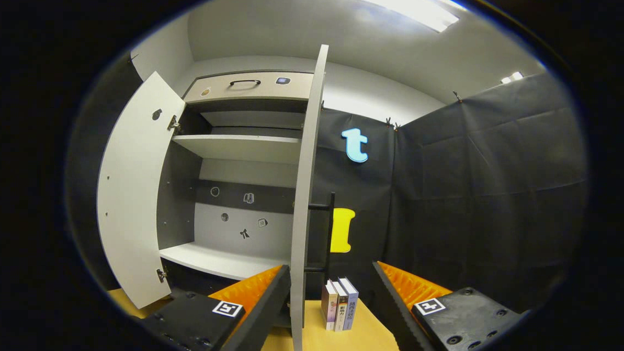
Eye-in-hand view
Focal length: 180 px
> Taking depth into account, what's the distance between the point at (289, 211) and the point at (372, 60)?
approx 2565 mm
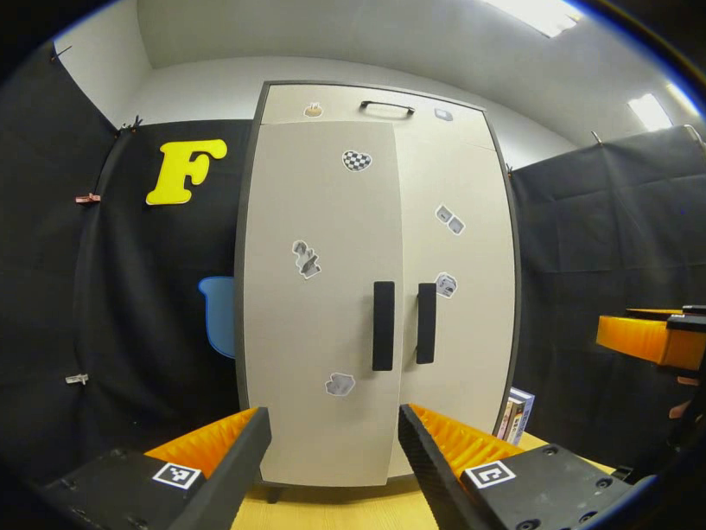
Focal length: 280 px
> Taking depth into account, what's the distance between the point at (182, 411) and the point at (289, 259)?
approx 900 mm
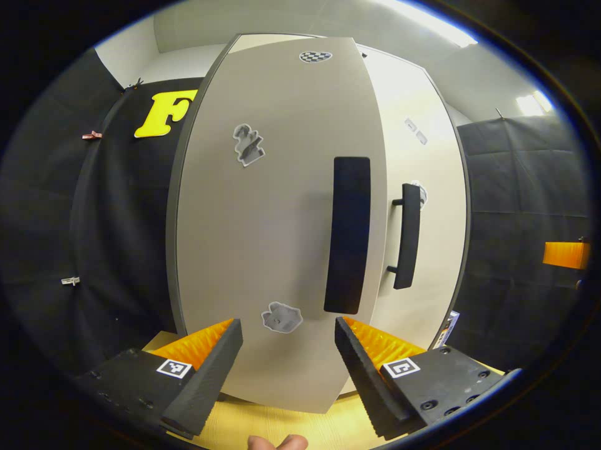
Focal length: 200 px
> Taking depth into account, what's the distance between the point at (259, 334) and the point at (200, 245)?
approx 146 mm
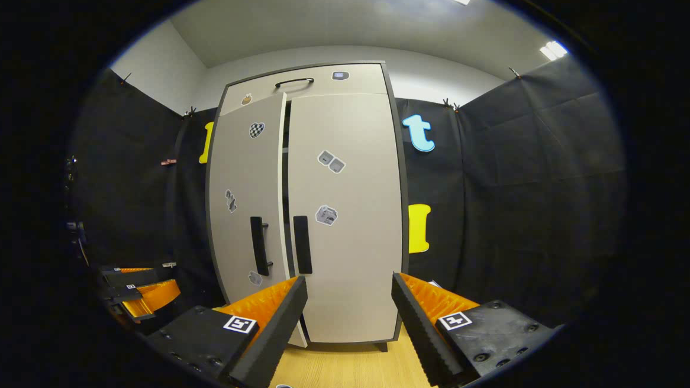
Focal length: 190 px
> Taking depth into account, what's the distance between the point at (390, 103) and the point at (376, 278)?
approx 496 mm
